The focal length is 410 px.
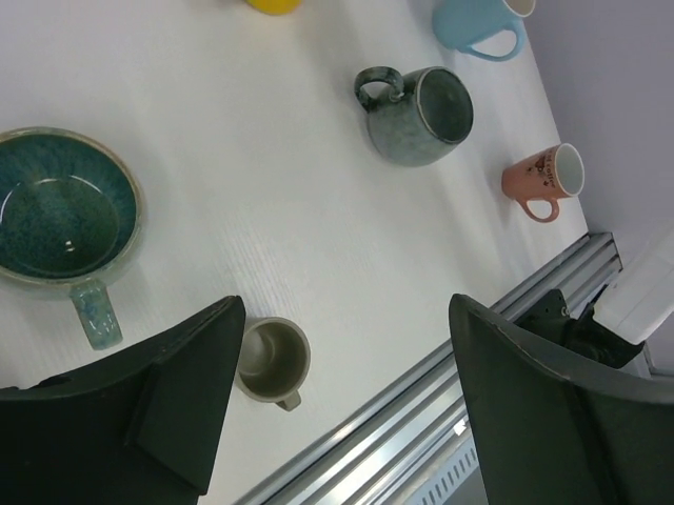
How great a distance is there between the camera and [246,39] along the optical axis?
0.394 m

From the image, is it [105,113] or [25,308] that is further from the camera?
[105,113]

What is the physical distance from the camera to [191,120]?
0.359 m

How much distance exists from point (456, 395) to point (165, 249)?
371 mm

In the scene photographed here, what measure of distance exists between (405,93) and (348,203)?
12.4 cm

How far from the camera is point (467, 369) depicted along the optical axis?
4.99 inches

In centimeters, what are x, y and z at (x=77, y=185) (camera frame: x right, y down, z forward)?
(-19.5, -5.0, 29.9)

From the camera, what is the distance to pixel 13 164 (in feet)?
0.842

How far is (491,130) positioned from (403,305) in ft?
0.978

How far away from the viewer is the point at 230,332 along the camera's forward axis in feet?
0.433

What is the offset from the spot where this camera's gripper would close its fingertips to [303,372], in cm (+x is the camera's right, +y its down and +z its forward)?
(-3.3, 8.0, 18.9)

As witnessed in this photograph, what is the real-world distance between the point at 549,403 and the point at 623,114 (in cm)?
74.9

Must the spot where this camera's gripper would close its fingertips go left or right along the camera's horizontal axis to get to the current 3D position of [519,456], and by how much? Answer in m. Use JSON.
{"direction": "right", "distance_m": 0.038}

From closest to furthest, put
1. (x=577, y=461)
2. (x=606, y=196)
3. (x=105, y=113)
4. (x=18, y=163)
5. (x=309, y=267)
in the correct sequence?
(x=577, y=461) → (x=18, y=163) → (x=105, y=113) → (x=309, y=267) → (x=606, y=196)

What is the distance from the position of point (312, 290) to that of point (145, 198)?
0.561 ft

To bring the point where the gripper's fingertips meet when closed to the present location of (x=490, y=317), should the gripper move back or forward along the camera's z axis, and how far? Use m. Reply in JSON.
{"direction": "back", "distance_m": 0.031}

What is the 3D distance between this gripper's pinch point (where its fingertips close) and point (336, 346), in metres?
0.278

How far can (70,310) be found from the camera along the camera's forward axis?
300mm

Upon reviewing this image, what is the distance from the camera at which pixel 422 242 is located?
49.2cm

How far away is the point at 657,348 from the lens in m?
0.742

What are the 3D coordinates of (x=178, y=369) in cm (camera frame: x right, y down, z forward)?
(-3.7, 2.7, 9.3)

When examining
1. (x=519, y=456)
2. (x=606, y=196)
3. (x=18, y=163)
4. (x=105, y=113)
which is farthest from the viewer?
(x=606, y=196)

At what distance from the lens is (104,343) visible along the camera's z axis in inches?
10.03

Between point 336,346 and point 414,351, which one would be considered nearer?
point 336,346

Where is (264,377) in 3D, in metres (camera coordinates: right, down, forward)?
(-0.067, 0.107, 0.353)

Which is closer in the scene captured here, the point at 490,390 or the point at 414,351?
the point at 490,390

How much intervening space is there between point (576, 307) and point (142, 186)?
644 mm
